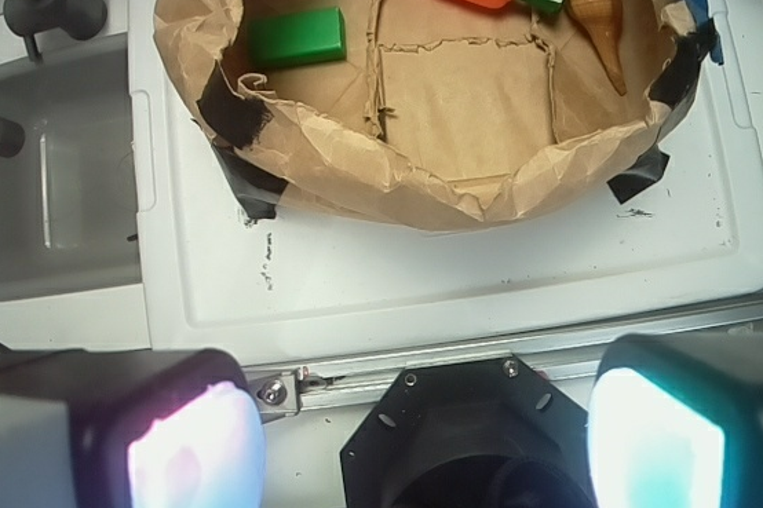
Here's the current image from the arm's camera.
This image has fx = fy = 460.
teleop here, will the green block fit between the pads at 1cm open?

nope

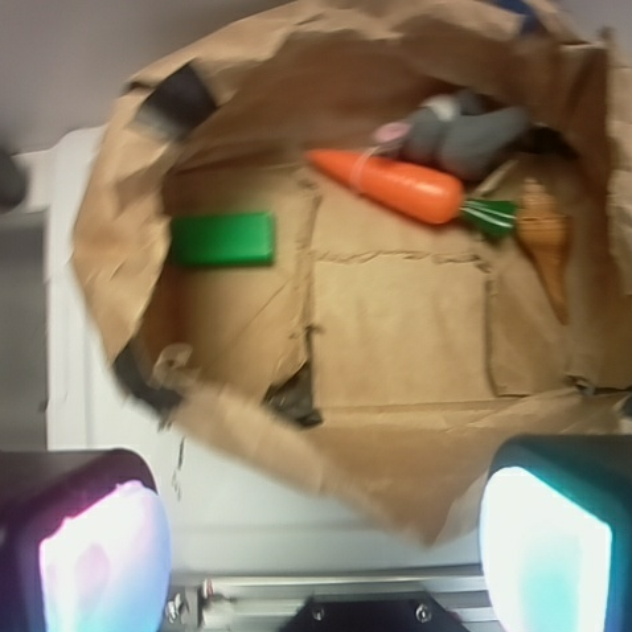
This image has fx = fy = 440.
teleop here, will the orange carrot fit between the pads at 1.4cm open?

nope

